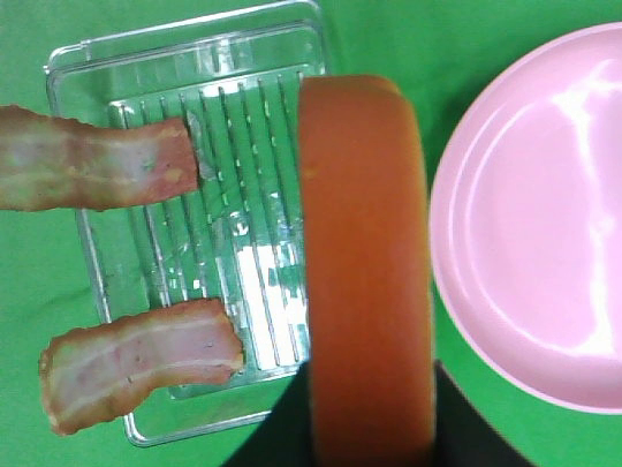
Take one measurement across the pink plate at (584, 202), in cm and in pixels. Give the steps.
Physical size: about 20.2 cm
Opposite edges: (583, 30), (583, 409)
Size in pixels = 409 - 30 = 379 px
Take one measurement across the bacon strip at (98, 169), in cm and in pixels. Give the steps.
Physical size: about 4.5 cm
Opposite edges: (98, 127), (98, 210)
Size in pixels = 210 - 127 = 83 px
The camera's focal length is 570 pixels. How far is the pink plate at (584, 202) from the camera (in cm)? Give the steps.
Depth = focal length * physical size / size in pixels = 570 * 20.2 / 379 = 30.4 cm
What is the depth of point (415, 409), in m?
0.078
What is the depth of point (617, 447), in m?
0.351
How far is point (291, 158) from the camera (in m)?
0.324
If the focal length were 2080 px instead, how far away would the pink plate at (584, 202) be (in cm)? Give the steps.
Depth = focal length * physical size / size in pixels = 2080 * 20.2 / 379 = 110.9 cm
